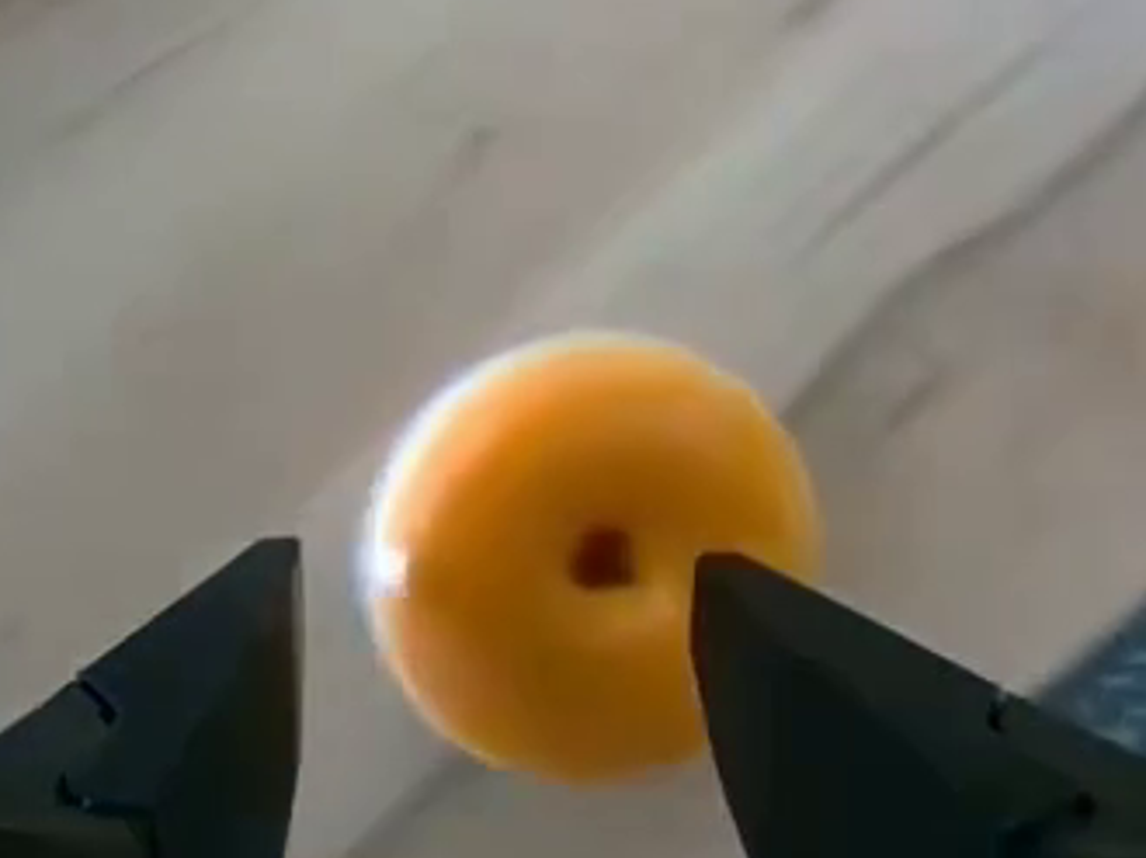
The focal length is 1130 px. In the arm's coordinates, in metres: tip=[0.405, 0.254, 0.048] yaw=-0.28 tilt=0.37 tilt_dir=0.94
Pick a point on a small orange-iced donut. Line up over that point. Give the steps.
Small orange-iced donut: at (592, 463)
Where the gripper would land: (485, 571)
Gap right in the picture ≈ 0.011 m
Gap up in the picture ≈ 0.012 m
Picture right, in the arm's axes = (cos(yaw), sin(yaw)) = (cos(-0.28), sin(-0.28)) = (0.961, -0.276)
Picture up, in the arm's axes = (-sin(yaw), cos(yaw)) = (0.276, 0.961)
Move = gap right × picture right + gap up × picture up = 0.011 × (0.961, -0.276) + 0.012 × (0.276, 0.961) = (0.014, 0.008) m
Goal = tip + move = (0.405, 0.254) + (0.014, 0.008) = (0.419, 0.262) m
Length of the move = √(0.014² + 0.008²) = 0.016 m
Lined up before moving (within 0.02 m)? 0.016 < 0.02, so yes
